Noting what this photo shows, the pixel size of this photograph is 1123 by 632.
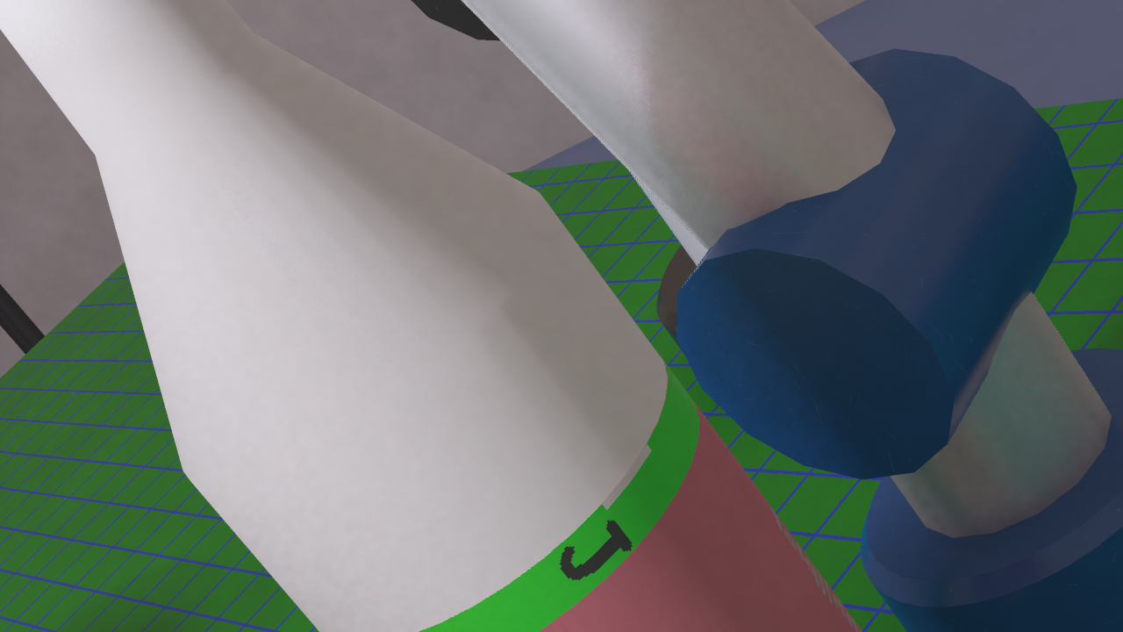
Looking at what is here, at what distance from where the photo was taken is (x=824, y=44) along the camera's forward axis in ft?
1.609

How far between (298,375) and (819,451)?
0.181 metres

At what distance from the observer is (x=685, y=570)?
0.377m

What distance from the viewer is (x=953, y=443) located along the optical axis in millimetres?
499

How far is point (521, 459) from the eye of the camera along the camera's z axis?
360 mm

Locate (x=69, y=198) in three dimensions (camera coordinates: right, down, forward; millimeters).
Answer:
(-732, -174, 3414)

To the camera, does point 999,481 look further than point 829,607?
Yes

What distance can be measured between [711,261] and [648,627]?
124mm

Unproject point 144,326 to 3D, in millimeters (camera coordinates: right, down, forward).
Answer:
(-68, 2, 374)

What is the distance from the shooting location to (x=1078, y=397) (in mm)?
508

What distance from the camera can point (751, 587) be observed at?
386 mm

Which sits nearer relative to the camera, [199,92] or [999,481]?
[199,92]

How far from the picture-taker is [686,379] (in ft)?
2.460

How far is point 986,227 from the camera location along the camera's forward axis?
1.581 feet

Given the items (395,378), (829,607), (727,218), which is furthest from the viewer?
(727,218)

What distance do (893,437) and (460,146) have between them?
8.956 feet

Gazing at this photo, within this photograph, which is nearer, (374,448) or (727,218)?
(374,448)

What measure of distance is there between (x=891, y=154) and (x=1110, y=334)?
0.160 meters

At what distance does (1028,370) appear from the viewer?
49.8 centimetres

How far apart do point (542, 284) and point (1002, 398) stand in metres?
0.165

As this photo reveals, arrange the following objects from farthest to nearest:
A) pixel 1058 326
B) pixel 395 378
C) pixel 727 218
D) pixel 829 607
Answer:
pixel 1058 326 > pixel 727 218 > pixel 829 607 > pixel 395 378

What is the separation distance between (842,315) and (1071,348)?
0.173 meters

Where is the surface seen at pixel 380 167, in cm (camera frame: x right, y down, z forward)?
(-2.8, -2.3, 36.0)
